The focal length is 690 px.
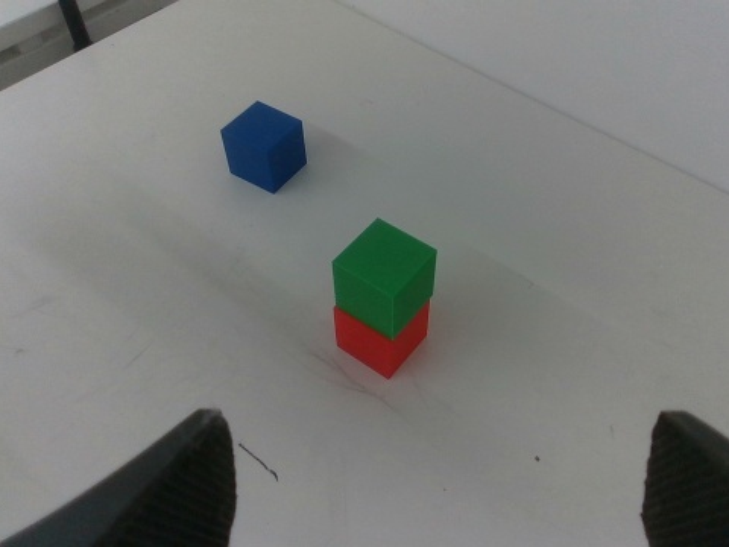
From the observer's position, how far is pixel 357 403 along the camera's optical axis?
509 millimetres

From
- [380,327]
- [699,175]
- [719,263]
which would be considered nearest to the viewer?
[380,327]

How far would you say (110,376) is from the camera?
528 millimetres

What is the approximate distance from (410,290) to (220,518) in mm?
347

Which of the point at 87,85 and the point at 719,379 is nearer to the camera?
the point at 719,379

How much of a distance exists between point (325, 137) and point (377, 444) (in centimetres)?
32.8

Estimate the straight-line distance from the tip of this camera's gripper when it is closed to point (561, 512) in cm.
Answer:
38.0

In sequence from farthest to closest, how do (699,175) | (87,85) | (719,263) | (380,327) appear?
1. (87,85)
2. (699,175)
3. (719,263)
4. (380,327)

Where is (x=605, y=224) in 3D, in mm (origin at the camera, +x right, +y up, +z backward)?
(221, 45, -619)

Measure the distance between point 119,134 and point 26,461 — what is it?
1.094 feet

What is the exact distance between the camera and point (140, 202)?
24.94 inches

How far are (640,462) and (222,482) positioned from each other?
17.26 inches

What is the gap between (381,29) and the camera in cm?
80.1

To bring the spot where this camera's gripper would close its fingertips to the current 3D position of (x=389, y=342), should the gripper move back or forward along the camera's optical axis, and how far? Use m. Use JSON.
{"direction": "forward", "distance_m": 0.361}

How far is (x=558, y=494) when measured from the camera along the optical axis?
18.23 inches

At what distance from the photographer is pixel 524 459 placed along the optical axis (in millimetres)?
479

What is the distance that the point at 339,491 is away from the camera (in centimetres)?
46.9

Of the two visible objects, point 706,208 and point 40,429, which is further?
point 706,208

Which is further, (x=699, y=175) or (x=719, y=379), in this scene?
(x=699, y=175)

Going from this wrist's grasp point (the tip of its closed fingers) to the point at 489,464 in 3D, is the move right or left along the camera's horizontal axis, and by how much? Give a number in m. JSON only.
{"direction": "right", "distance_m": 0.074}

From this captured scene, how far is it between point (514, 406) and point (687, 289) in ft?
0.65

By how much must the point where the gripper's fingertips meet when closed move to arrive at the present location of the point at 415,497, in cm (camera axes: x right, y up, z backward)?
(2.0, -12.0, -34.7)

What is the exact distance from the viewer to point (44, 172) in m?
0.66

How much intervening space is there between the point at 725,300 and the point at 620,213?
0.392 ft

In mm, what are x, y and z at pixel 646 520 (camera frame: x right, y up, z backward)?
(48, -42, -116)

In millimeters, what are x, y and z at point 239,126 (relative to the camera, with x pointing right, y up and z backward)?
(-109, 129, -612)

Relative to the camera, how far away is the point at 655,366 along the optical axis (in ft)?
1.73
